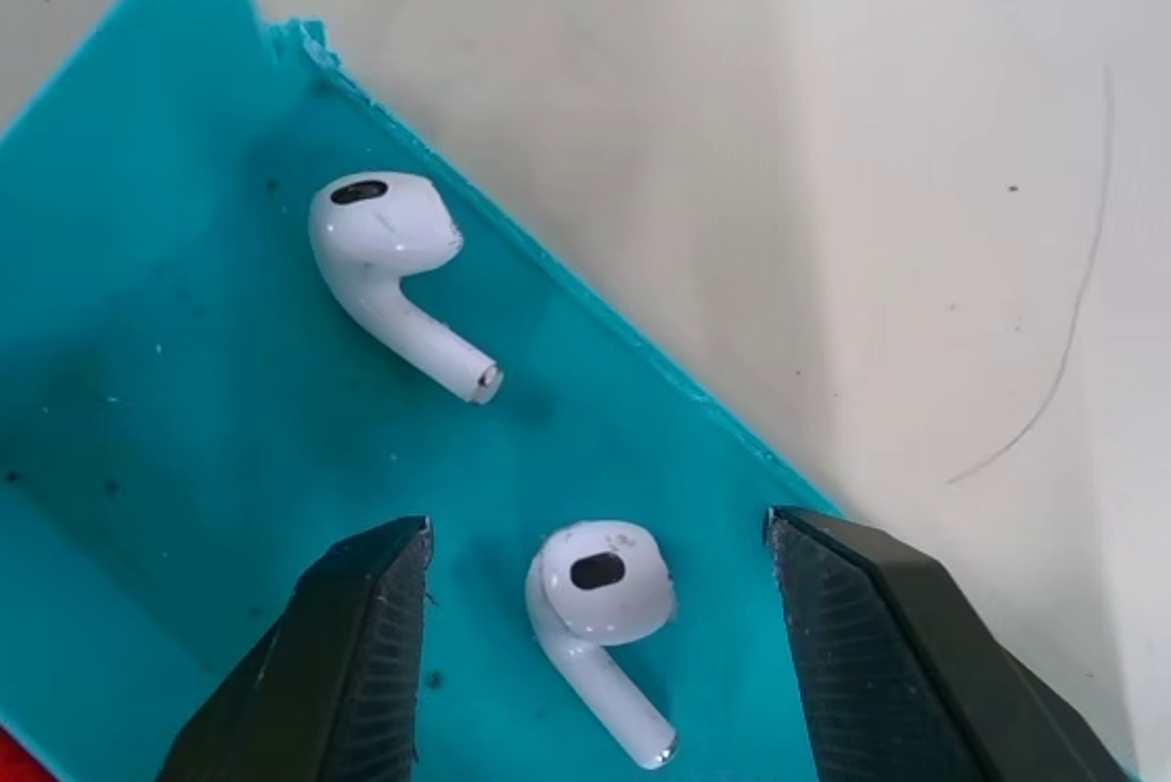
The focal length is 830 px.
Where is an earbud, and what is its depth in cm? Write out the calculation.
Position in the image: (600, 592)
Endpoints: (601, 520), (601, 720)
Size in the image = 720 - 520 = 200 px
Actual size ≈ 2.6 cm
Distance from the camera = focal length × actual size / size in the image = 830 × 2.6 / 200 = 10.8 cm
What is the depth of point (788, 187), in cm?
12.8
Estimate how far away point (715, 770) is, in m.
0.116
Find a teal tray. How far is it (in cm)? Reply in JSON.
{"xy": [147, 449], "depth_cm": 12.2}
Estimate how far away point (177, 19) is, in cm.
9.4
